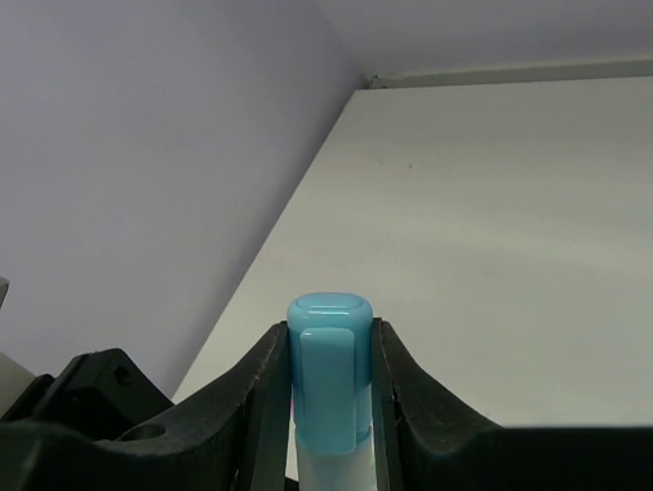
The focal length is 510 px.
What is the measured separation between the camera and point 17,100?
0.521 m

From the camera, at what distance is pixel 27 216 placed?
54.6cm

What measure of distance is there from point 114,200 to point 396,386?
0.574 meters

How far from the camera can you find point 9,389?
16.1 centimetres

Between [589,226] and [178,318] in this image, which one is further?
[178,318]

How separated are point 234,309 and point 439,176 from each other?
31.7cm

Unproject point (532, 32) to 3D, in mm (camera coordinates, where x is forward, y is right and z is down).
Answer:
(604, 245, -253)

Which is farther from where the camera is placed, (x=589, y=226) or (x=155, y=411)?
(x=589, y=226)

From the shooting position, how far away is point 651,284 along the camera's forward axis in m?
0.401

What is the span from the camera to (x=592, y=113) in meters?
0.527

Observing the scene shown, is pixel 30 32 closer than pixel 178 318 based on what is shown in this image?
Yes

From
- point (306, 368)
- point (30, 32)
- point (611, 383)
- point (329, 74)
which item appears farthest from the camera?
point (329, 74)

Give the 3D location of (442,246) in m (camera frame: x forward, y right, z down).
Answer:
(0.545, 0.124, 0.001)

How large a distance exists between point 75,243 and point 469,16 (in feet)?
1.769

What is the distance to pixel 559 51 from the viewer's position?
604 millimetres

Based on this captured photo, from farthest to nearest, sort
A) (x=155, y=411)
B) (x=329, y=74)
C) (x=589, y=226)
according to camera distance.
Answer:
(x=329, y=74) → (x=589, y=226) → (x=155, y=411)

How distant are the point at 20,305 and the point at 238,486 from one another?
57.6 centimetres

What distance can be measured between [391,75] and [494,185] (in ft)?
1.058

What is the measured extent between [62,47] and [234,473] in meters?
0.582

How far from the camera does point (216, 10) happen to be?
0.641 meters

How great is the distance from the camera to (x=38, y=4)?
0.519 metres

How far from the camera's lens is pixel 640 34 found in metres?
0.530

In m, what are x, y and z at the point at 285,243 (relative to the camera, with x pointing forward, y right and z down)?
(0.698, -0.055, -0.002)
